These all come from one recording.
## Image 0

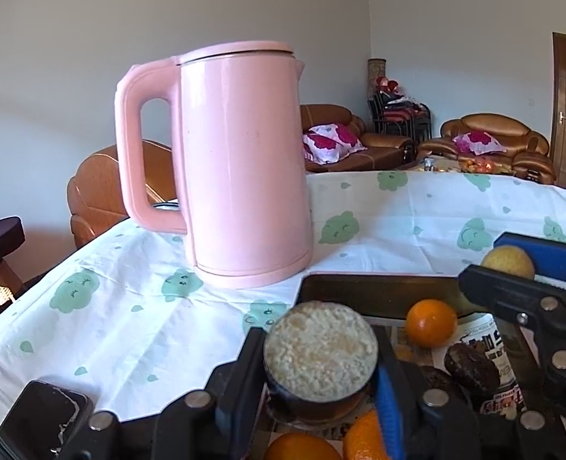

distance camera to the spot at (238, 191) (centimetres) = 29.6
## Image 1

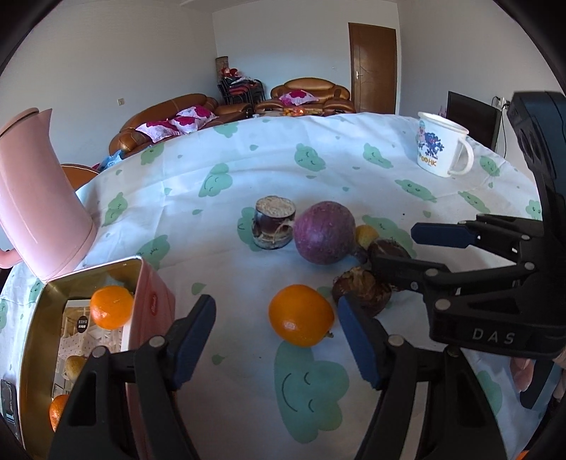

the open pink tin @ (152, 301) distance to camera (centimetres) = 12.2
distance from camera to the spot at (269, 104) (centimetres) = 281.3
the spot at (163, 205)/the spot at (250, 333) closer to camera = spot at (250, 333)
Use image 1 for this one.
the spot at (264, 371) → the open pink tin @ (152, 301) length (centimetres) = 8.5
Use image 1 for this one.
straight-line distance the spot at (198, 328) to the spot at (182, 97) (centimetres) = 348.0
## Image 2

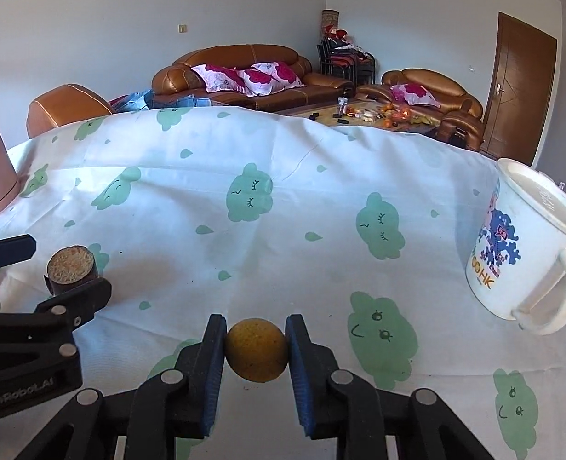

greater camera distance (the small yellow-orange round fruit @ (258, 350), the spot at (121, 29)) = spot at (121, 29)
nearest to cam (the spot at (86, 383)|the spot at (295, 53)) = spot at (86, 383)
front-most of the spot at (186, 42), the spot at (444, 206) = spot at (444, 206)
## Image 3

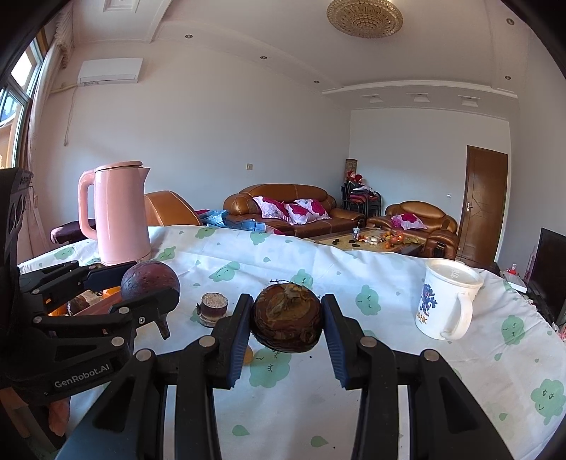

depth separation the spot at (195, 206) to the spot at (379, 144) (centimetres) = 131.9
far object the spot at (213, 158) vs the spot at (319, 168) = spot at (319, 168)
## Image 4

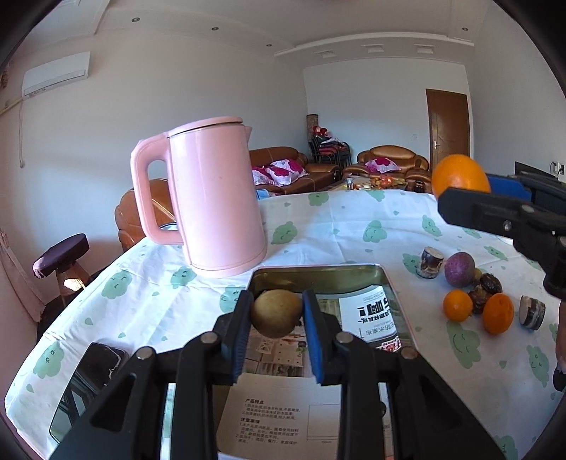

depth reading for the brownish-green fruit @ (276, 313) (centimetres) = 9.9
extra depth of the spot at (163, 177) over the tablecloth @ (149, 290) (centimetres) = 184.3
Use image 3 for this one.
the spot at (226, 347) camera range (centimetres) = 7.4
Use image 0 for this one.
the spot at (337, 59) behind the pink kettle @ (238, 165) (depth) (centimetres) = 342.6
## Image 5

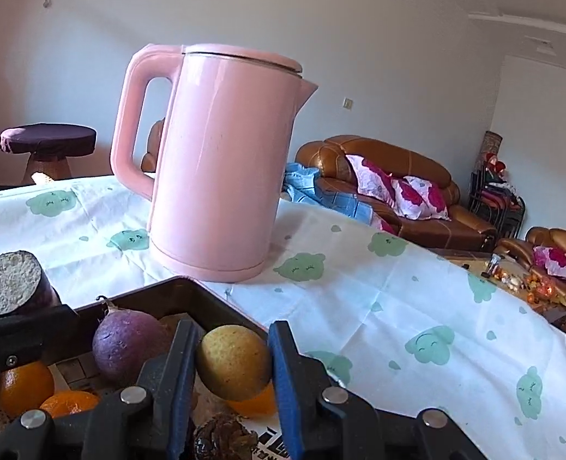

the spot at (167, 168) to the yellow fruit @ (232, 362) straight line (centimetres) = 26.0
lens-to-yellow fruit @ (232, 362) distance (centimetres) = 9.9
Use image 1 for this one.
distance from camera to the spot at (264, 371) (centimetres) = 11.5
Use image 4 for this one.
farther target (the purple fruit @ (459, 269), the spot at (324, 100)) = spot at (324, 100)
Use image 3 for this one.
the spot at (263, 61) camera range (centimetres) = 241.4
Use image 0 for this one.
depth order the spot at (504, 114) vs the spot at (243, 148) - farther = spot at (504, 114)
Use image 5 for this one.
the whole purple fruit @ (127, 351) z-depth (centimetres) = 16.0
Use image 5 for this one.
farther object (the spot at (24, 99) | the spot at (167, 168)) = spot at (24, 99)
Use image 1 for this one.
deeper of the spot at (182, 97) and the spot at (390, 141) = spot at (182, 97)
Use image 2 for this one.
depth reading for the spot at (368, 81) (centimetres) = 345.0
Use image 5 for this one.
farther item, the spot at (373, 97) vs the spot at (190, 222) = spot at (373, 97)
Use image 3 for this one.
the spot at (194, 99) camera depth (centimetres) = 209.9
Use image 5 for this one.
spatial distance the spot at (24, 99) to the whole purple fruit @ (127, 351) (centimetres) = 242.1
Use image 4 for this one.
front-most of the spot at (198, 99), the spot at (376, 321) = spot at (376, 321)
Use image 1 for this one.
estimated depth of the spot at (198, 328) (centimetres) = 8.7
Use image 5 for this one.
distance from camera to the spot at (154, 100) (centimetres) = 210.9
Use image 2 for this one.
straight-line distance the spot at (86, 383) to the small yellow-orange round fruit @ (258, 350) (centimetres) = 10.8
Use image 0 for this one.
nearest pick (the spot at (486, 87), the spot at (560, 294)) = spot at (560, 294)
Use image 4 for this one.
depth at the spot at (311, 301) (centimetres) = 10.4
